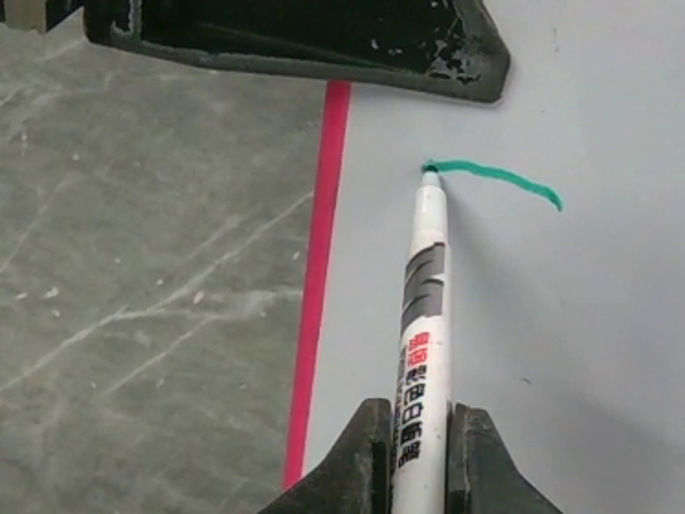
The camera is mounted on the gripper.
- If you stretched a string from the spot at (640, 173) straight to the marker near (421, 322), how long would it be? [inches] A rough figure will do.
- That's roughly 3in.
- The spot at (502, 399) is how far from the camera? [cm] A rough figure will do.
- Approximately 24cm.
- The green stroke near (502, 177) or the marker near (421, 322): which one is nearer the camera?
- the marker
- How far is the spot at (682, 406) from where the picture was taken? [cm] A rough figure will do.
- Its depth is about 24cm.
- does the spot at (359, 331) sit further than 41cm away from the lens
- nope
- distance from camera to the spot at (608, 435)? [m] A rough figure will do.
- Somewhere near 0.25m.
